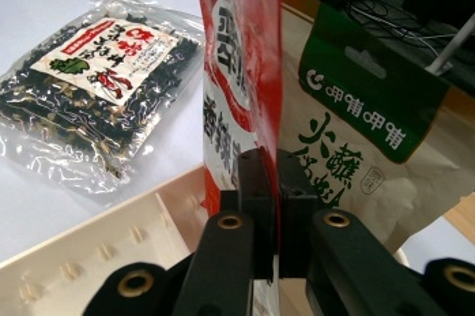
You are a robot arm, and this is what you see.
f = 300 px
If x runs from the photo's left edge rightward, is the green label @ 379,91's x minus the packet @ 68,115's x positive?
Yes.
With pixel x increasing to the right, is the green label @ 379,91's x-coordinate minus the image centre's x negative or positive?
Positive.
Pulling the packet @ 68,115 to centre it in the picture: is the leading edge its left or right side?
Right.
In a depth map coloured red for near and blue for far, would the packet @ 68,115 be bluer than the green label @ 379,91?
Yes.
